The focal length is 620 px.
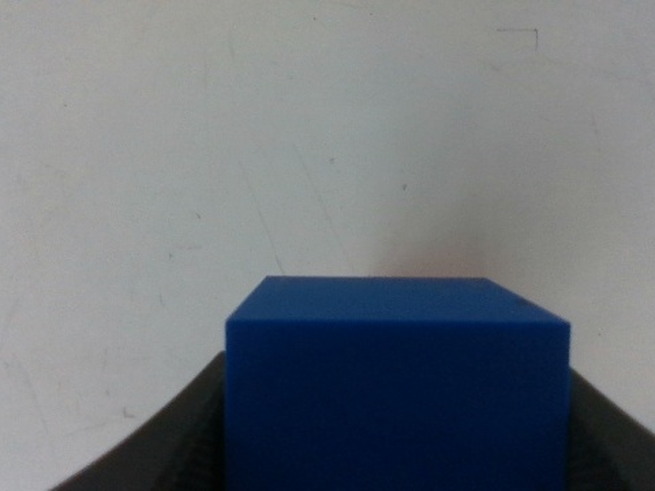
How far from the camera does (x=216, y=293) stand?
23.7 centimetres

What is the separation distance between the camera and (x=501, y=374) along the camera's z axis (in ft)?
0.31

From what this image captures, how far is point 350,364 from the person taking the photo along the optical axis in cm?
9.4

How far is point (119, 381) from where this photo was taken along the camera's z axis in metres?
0.24

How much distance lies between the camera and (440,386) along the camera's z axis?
0.09m

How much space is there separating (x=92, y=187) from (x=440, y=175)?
0.437ft

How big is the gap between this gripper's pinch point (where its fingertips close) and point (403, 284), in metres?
0.05

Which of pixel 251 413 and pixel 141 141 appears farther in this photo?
pixel 141 141

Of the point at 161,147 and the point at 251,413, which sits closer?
the point at 251,413

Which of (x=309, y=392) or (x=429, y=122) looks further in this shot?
(x=429, y=122)

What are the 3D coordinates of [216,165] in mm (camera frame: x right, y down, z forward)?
(-42, -30, 236)

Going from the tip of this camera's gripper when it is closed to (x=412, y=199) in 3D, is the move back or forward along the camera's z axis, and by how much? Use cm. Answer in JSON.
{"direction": "forward", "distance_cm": 11.3}

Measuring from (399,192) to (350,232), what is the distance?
2.4 cm

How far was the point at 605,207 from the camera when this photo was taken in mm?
226

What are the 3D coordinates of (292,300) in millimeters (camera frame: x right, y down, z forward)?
(-7, 11, 123)

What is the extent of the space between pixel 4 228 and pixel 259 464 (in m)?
0.19

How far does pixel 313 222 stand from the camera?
23.4 centimetres

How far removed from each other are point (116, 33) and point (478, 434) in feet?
0.69

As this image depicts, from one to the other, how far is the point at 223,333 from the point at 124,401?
4.7 centimetres

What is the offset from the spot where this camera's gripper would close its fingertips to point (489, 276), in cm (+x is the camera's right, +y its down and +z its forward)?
(5.1, -2.1, 11.1)

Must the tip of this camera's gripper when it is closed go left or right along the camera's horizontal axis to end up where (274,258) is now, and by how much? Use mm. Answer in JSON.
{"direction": "left", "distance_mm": 30}

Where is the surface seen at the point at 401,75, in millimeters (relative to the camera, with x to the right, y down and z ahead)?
(28, -64, 231)

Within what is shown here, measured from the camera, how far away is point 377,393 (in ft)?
0.31

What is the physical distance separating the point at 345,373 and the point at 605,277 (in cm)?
16.6

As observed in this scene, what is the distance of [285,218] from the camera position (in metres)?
0.23
